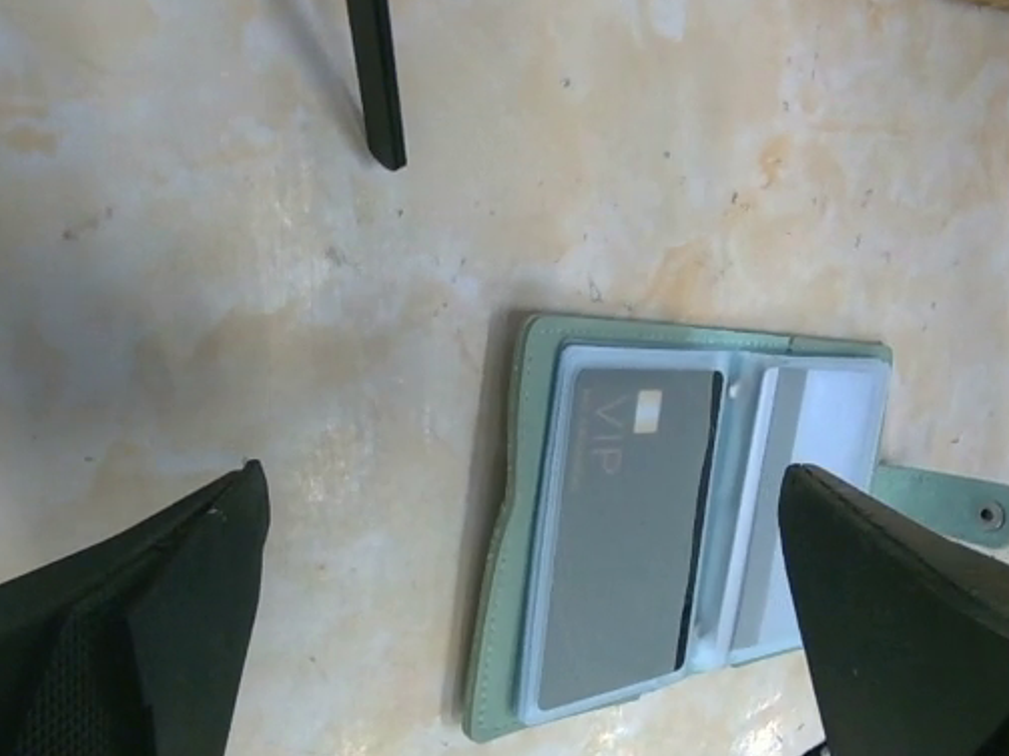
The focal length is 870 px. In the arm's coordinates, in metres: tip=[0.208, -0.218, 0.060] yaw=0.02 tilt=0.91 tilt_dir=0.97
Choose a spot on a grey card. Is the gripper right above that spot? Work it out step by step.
Grey card: at (642, 410)
Where the gripper would land: (391, 434)
Gap right in the picture ≈ 0.065 m
Gap up in the picture ≈ -0.001 m
Picture right, in the arm's axes = (cos(yaw), sin(yaw)) = (cos(0.02), sin(0.02)) = (1.000, 0.020)
Picture up, in the arm's axes = (-sin(yaw), cos(yaw)) = (-0.020, 1.000)
Move = gap right · picture right + gap up · picture up = 0.065 · (1.000, 0.020) + (-0.001) · (-0.020, 1.000) = (0.065, 0.000) m
New position = tip + move = (0.208, -0.218) + (0.065, 0.000) = (0.273, -0.218) m
Distance to move = √(0.065² + 0.000²) = 0.065 m
Lined up (within 0.02 m)? 0.065 ≥ 0.02, so no
